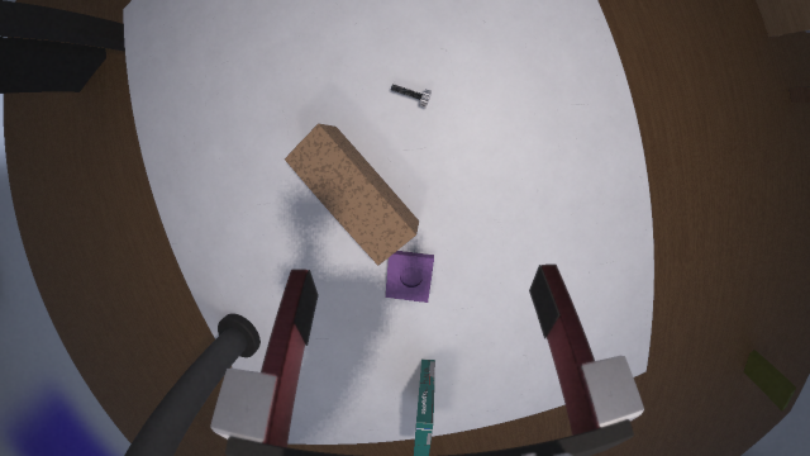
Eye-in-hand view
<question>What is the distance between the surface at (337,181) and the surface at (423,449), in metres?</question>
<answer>0.39</answer>
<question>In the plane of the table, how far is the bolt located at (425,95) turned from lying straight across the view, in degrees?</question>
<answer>20</answer>
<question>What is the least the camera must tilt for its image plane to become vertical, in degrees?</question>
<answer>74</answer>
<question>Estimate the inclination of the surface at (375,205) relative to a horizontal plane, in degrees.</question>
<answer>0</answer>
